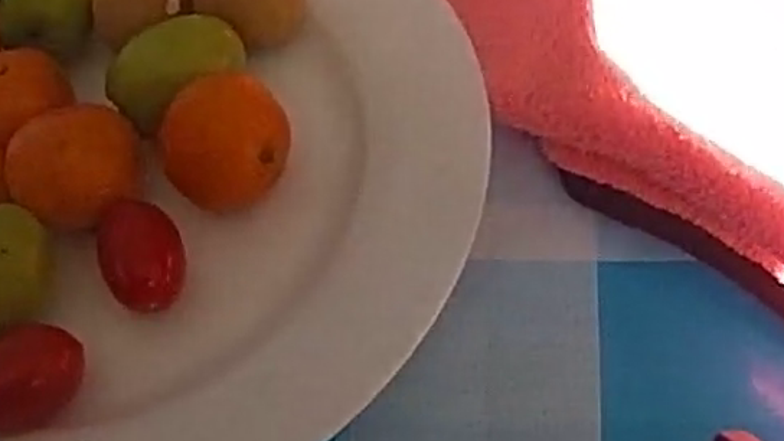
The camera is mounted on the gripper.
If objects in the photo were listed from top to bottom, which of the red tomato at pixel (139, 244) or the orange at pixel (226, 134) would come earlier? -> the orange
Counting pixel rows from the top of the image, which of the red tomato at pixel (139, 244) or the orange at pixel (226, 134) has the lower row index? -> the orange
